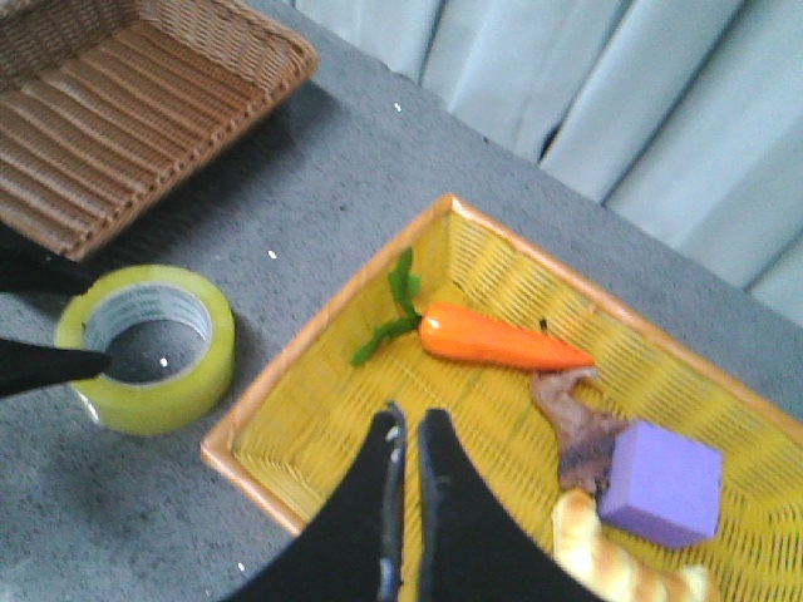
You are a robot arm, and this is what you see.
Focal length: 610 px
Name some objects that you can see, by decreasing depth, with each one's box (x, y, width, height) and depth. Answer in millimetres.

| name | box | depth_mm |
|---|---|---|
| brown wicker basket | [0, 0, 317, 260] | 556 |
| light blue curtain | [289, 0, 514, 325] | 555 |
| orange toy carrot | [418, 302, 177, 69] | 462 |
| brown toy squid | [531, 367, 98, 128] | 447 |
| yellow tape roll | [55, 266, 180, 169] | 432 |
| yellow basket | [202, 196, 601, 406] | 416 |
| purple box | [598, 421, 125, 127] | 405 |
| toy croissant | [552, 489, 168, 113] | 401 |

